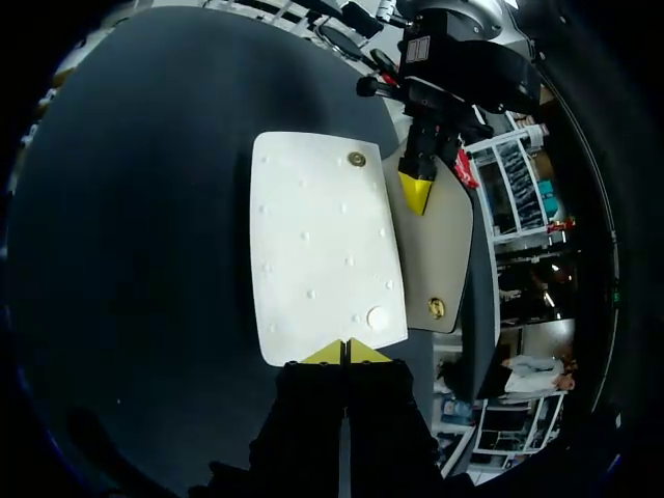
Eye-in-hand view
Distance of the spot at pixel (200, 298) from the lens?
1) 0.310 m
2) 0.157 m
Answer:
2)
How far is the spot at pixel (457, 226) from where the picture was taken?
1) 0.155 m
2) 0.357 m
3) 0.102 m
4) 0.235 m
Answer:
1)
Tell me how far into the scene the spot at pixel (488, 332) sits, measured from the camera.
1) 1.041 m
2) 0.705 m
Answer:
1)
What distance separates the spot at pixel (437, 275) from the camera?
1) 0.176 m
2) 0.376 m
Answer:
1)
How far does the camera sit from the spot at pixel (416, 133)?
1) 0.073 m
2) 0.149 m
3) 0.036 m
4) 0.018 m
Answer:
2)
